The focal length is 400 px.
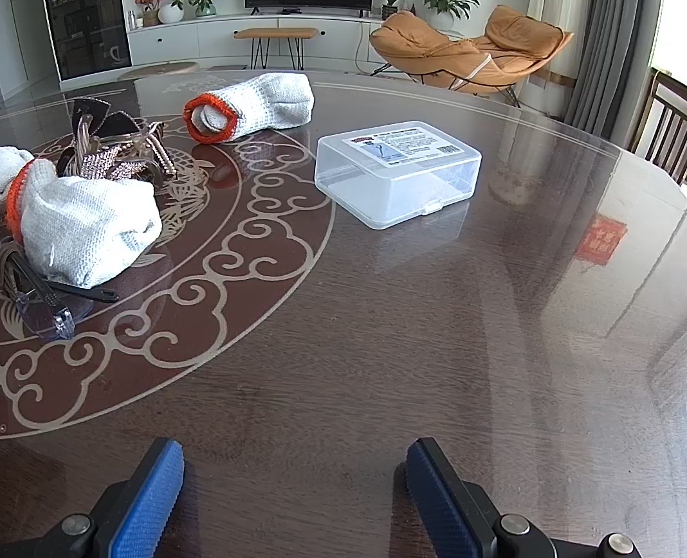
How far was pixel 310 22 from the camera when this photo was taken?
2.174 metres

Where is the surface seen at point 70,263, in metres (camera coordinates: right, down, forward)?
(-0.113, -0.011, 0.138)

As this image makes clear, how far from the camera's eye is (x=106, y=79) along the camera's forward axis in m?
2.432

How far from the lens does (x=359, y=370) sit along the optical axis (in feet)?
0.461

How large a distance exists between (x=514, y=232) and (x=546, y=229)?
30 millimetres

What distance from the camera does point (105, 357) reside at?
0.433ft

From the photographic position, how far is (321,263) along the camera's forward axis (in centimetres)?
18.1

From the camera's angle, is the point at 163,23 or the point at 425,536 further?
the point at 163,23

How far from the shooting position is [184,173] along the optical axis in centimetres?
23.7

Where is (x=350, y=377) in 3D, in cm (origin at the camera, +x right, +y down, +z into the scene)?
(0.3, 3.5, 13.8)

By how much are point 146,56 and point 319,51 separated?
1267 millimetres

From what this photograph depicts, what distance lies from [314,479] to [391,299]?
3.31 inches

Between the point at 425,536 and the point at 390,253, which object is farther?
the point at 390,253

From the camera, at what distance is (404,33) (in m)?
1.654

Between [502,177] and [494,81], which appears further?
[494,81]

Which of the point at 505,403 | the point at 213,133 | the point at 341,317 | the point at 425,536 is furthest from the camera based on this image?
the point at 213,133

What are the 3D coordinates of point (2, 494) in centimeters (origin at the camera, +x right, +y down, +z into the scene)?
(-11.6, 7.0, 8.3)

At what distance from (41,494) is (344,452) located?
10.5cm

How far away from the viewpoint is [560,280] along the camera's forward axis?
0.643ft

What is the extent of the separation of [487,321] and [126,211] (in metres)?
0.166

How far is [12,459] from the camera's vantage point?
94 mm

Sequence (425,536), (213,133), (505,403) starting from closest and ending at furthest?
1. (425,536)
2. (505,403)
3. (213,133)
